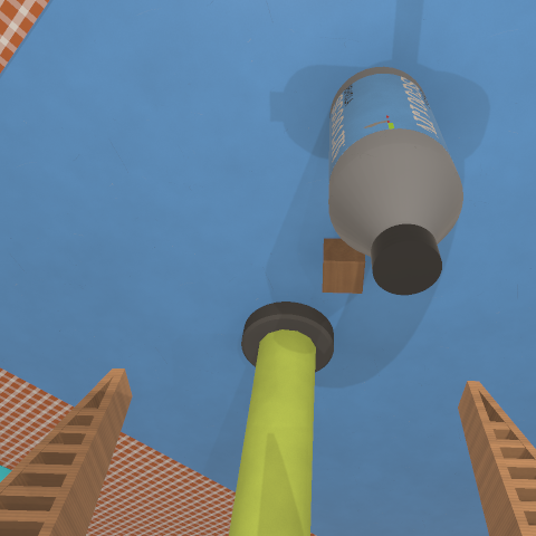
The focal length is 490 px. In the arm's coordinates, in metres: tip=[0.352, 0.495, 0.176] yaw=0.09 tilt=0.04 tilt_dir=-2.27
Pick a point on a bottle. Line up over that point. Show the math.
Bottle: at (391, 179)
Spot straight below the gripper: (319, 66)
Error right in the picture ≈ 0.036 m
Error up in the picture ≈ -0.009 m
Picture right, in the arm's axes = (cos(yaw), sin(yaw)) = (cos(0.09), sin(0.09)) = (0.996, 0.090)
Picture up, in the arm's axes = (-sin(yaw), cos(yaw)) = (-0.090, 0.996)
Move = error right · picture right + error up · picture up = 0.036 · (0.996, 0.090) + (-0.009) · (-0.090, 0.996) = (0.037, -0.006) m
Target = tip + move = (0.352, 0.495) + (0.037, -0.006) = (0.389, 0.489) m
Distance to move = √(0.037² + (-0.006)²) = 0.037 m
Already lined up (within 0.02 m)? 0.037 ≥ 0.02, so no
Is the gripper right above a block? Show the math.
Block: at (342, 267)
Spot straight below the gripper: (319, 66)
Error right in the picture ≈ 0.026 m
Error up in the picture ≈ -0.144 m
Picture right, in the arm's axes = (cos(yaw), sin(yaw)) = (cos(0.09), sin(0.09)) = (0.996, 0.090)
Picture up, in the arm's axes = (-sin(yaw), cos(yaw)) = (-0.090, 0.996)
Move = error right · picture right + error up · picture up = 0.026 · (0.996, 0.090) + (-0.144) · (-0.090, 0.996) = (0.039, -0.141) m
Target = tip + move = (0.352, 0.495) + (0.039, -0.141) = (0.391, 0.354) m
Distance to move = √(0.039² + (-0.141)²) = 0.146 m
Lined up (within 0.02 m)? 0.146 ≥ 0.02, so no
